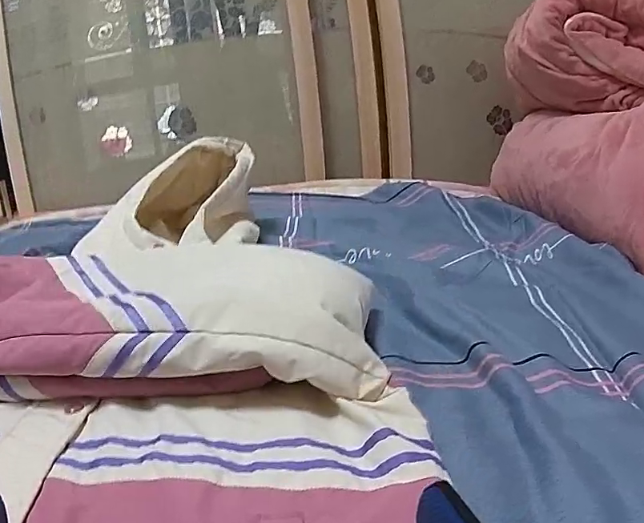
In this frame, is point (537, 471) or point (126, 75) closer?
point (537, 471)

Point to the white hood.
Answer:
(197, 196)

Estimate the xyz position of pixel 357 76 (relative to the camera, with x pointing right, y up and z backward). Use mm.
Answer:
(105, 467, -1191)

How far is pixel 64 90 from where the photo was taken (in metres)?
1.100

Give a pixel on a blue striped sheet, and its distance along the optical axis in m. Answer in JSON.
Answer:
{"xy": [581, 339], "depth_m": 0.437}

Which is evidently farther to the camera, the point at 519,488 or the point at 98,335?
the point at 98,335

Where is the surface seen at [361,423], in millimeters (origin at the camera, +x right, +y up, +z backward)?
(25, -94, -282)

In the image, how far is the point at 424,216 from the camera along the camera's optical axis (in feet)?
2.864

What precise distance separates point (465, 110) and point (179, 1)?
75.5 centimetres

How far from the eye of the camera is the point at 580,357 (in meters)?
0.404

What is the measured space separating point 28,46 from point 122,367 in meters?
1.165

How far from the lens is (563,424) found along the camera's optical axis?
0.978 feet

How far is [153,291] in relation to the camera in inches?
13.67

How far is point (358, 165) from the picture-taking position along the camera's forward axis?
1.262 meters

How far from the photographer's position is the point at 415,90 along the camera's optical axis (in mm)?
1191

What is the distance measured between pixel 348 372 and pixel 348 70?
1038 millimetres

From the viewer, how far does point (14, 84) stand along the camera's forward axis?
107.1 cm

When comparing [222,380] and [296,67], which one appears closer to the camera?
[222,380]

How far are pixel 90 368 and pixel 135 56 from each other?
1038mm
